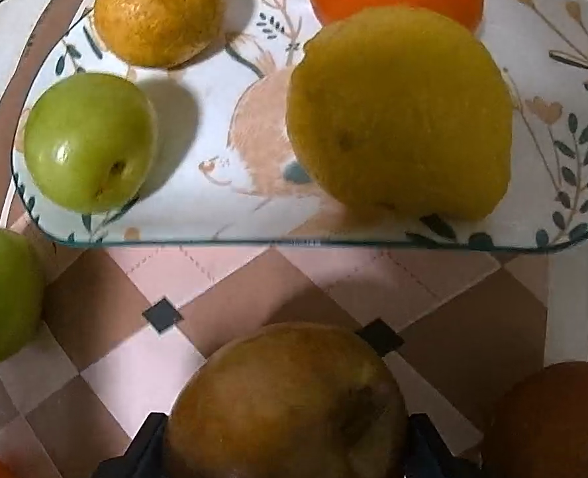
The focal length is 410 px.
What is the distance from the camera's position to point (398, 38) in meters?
0.085

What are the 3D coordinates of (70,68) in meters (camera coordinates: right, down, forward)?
(-0.118, -0.098, 0.185)

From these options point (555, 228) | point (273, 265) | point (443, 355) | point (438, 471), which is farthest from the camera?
point (273, 265)

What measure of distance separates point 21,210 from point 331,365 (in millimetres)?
195

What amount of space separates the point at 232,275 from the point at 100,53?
14.8 cm

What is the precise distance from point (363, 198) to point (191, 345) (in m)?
0.089

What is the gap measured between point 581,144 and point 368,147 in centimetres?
9.7

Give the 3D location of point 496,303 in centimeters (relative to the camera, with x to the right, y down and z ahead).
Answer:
(7.1, 2.0, 12.9)

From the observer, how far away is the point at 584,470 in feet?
0.217

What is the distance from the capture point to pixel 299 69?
96 mm

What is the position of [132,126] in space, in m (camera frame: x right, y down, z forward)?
(-0.054, -0.040, 0.129)

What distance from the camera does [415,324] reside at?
13.3 cm

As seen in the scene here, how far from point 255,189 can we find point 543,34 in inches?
5.71

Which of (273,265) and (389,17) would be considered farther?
(273,265)

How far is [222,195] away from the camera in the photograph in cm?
15.0

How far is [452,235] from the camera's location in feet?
0.369

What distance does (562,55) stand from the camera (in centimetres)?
13.5

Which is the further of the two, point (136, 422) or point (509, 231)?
point (136, 422)

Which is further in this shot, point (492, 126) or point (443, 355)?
point (443, 355)

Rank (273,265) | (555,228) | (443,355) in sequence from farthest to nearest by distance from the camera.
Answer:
(273,265) → (443,355) → (555,228)

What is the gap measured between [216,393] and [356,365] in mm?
34

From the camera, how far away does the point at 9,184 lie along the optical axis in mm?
200

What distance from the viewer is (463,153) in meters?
0.092
